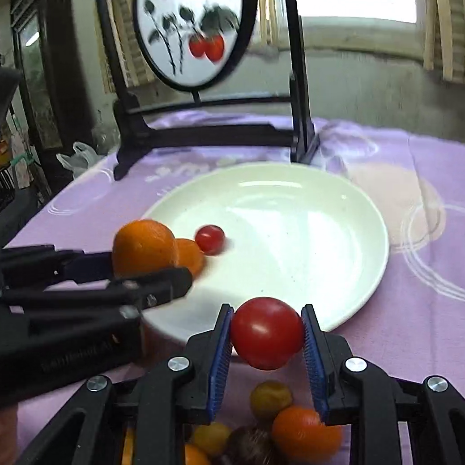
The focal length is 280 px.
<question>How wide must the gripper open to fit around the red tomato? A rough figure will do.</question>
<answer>3 centimetres.</answer>
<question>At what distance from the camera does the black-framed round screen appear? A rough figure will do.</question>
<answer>27 centimetres.</answer>
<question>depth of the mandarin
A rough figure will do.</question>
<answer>12 centimetres.</answer>
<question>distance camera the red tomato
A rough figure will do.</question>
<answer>10 centimetres.</answer>
